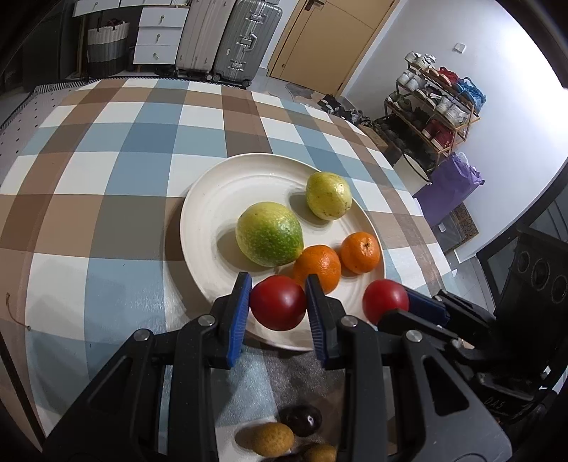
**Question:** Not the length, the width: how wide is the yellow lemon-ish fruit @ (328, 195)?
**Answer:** About 4.9cm.

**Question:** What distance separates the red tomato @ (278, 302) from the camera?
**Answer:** About 10.8cm.

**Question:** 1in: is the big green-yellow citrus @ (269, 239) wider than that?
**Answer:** Yes.

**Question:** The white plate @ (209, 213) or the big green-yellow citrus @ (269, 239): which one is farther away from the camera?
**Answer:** The white plate.

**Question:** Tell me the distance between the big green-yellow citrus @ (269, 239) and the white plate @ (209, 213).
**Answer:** About 6.6cm.

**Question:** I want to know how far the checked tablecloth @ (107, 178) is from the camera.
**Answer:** About 16.4cm.

